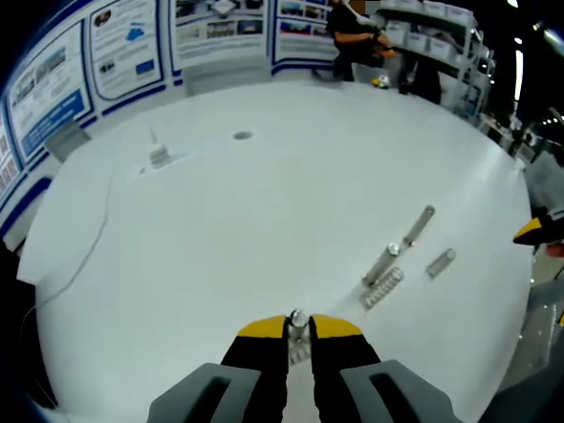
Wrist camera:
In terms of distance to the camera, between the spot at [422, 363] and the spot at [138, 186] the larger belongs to the spot at [138, 186].
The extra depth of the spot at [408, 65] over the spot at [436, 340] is 2126 mm.
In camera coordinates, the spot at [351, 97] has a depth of 684 mm.
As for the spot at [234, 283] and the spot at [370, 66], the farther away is the spot at [370, 66].
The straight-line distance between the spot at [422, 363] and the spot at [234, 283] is 198 mm.
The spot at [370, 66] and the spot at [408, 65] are 2347 mm apart.
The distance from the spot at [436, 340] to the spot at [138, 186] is 462 mm.
